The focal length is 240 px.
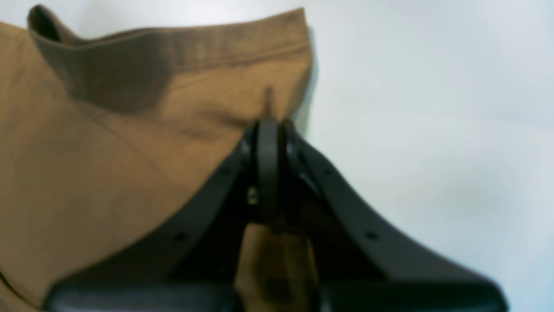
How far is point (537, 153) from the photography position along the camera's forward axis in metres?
0.115

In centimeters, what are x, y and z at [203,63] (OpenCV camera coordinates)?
(-4.2, -5.3, 13.4)

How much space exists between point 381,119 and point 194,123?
10.2cm

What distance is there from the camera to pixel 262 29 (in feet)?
0.413

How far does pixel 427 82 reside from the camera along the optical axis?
4.81 inches

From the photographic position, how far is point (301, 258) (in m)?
0.117

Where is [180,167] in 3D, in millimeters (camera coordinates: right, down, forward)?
(-54, 6, 133)

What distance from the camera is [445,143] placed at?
0.121 m

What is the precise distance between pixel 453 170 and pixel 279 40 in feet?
0.369

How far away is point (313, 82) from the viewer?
12.9 cm

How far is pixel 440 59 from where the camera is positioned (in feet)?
0.399

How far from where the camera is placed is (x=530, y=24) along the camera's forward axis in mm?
116

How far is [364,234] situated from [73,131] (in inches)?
6.77

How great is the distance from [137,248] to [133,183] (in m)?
0.096

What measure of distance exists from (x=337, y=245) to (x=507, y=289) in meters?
0.117

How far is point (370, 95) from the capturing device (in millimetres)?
126

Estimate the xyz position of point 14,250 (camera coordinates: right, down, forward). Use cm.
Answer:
(-15.7, 5.6, 13.9)

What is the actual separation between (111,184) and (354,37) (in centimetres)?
15.9
